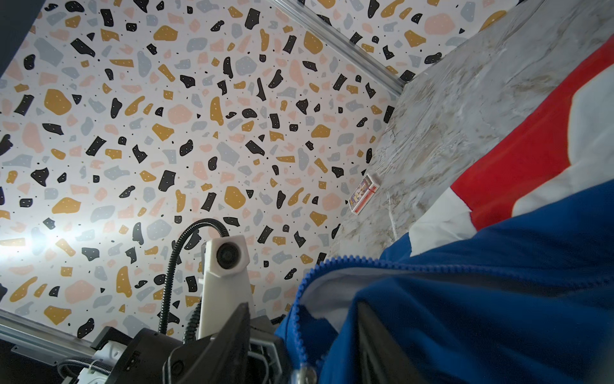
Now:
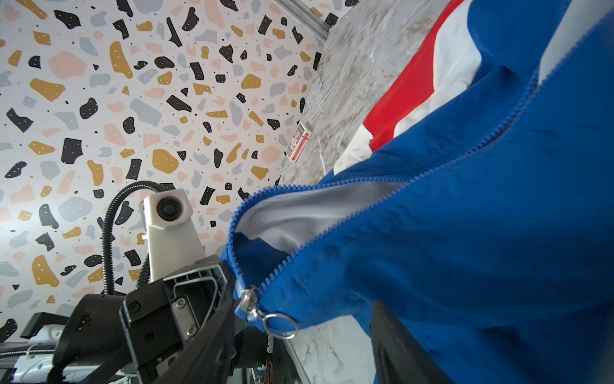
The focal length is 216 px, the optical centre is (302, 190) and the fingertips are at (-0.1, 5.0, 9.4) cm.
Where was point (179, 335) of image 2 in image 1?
out of view
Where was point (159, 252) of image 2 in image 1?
[211, 300]
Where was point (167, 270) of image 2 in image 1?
[216, 324]
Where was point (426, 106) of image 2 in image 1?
[564, 183]
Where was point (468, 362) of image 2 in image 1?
out of view
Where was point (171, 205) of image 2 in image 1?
[230, 251]
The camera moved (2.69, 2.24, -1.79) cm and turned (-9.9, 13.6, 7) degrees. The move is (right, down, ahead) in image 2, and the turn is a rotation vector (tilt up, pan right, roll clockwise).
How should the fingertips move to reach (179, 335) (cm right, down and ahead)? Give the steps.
Same point in image 1: out of view, so can't triangulate
Depth by eye ≈ 16.5 cm
Right of the camera ≈ -9.4 cm
Down from the camera ≈ 10.4 cm
Offset = (right, down, depth) − fingertips = (-9.4, 10.4, 16.5) − (-0.1, 5.0, 9.4) = (-9.3, 5.4, 7.1) cm
Between the fingers? no
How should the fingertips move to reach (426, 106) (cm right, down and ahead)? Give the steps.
Same point in image 1: (564, 183)
Lens distortion: small
With the camera's turn undone = (564, 183) rotated by (9.9, -13.6, -7) degrees = (465, 127)
Disparity in x = 465 − 426 = 39 px
Pixels from centre = 465 − 302 = 163 px
Depth = (focal length × move right − pixels from centre × move ahead) / disparity = (216 × 2.69 − 163 × (-1.79)) / 39 = (581.04 − (-291.77)) / 39 = 872.81 / 39 = 22.4 cm
Right of the camera ≈ 12.9 cm
Down from the camera ≈ -8.2 cm
Offset = (right, down, depth) − fingertips = (12.9, -8.2, 22.4) − (-0.1, 5.0, 9.4) = (13.0, -13.2, 13.0) cm
Between the fingers? no
